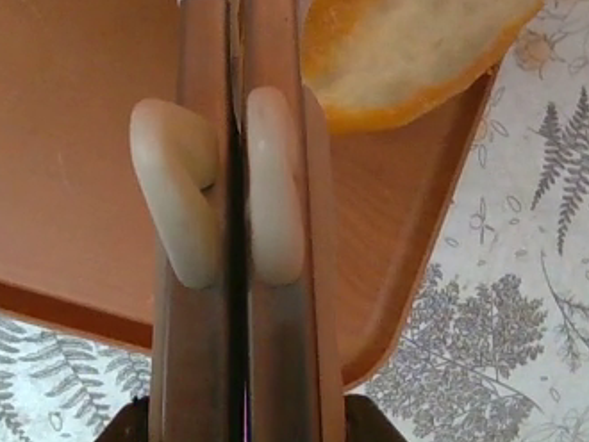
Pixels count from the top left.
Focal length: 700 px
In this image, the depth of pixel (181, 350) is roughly 0.082 metres.
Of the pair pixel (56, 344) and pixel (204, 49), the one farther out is pixel (56, 344).
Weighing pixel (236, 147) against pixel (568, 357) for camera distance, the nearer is pixel (236, 147).
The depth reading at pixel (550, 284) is 0.338 metres.
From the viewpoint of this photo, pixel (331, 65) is 0.232 metres away.
